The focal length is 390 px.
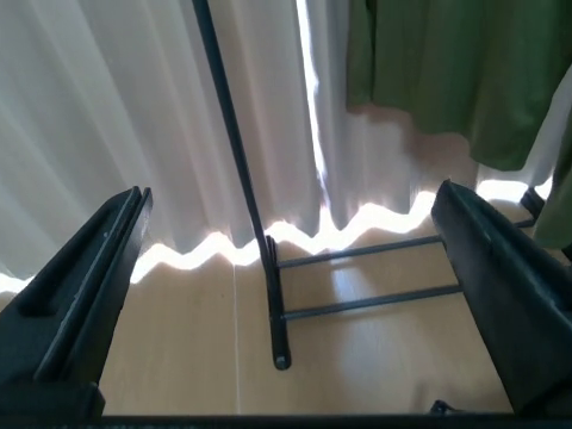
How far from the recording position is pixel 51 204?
0.98 meters

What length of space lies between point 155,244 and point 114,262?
1.09 metres

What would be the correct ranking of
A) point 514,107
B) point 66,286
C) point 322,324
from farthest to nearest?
1. point 322,324
2. point 514,107
3. point 66,286

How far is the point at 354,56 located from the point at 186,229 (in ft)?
2.06

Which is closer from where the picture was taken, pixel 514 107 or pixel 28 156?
pixel 514 107

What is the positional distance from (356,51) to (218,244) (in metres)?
0.65

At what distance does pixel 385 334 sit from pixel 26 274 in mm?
1061

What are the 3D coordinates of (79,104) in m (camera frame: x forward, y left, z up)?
(0.823, 0.452, 0.241)

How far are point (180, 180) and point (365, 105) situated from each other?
485 mm

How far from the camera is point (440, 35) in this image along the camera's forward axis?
0.63m

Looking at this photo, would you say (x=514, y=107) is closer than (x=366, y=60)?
Yes

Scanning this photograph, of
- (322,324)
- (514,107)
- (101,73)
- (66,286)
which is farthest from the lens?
(322,324)

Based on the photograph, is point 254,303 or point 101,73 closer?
point 101,73

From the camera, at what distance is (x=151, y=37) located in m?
0.75

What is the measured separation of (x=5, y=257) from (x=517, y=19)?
1.32 m

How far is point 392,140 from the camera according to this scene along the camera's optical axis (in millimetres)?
955

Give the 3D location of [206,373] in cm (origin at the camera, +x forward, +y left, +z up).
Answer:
(89.5, 18.5, -36.9)

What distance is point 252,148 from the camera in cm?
95.5

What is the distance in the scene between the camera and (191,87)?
0.82 m

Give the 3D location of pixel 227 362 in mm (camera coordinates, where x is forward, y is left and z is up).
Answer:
(907, 140, -347)

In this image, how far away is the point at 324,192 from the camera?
1029 millimetres

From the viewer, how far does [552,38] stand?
528 millimetres

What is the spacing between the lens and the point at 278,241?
1.14 meters
